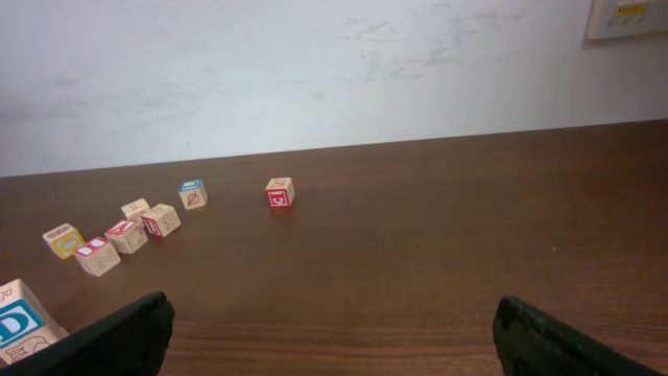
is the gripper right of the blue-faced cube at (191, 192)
Yes.
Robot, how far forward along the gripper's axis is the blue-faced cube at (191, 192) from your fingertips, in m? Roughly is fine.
0.37 m.
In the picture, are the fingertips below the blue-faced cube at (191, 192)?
Yes.
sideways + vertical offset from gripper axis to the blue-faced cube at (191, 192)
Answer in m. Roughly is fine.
Left 0.20 m and down 0.14 m.
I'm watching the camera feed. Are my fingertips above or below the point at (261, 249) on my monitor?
Below.
